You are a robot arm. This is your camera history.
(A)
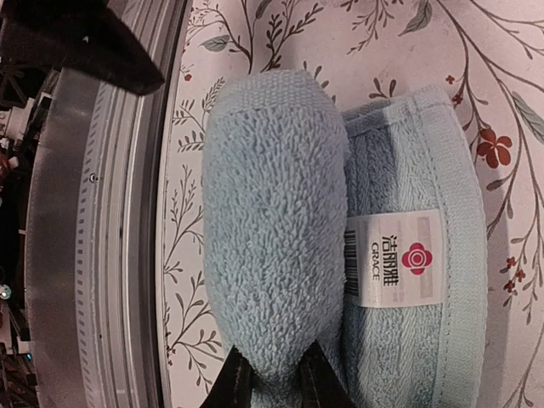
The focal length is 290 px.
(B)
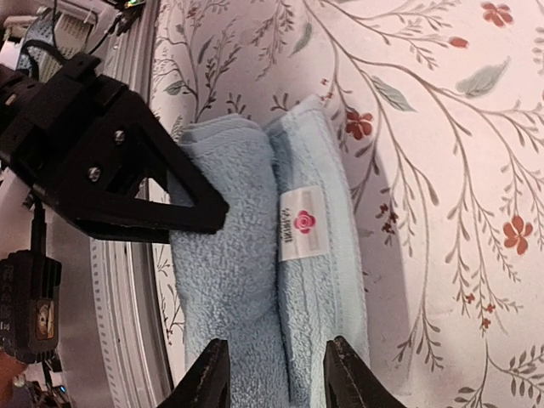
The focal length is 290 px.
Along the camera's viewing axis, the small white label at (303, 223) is 0.129 m out.
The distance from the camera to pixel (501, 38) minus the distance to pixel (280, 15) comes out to -0.083 m.
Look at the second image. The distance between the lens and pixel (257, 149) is 0.141 m.
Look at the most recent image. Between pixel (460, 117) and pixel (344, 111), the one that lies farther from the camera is pixel (344, 111).
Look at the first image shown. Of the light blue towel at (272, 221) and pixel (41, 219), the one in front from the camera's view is the light blue towel at (272, 221).
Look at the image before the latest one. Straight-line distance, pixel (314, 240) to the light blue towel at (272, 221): 0.012 m.
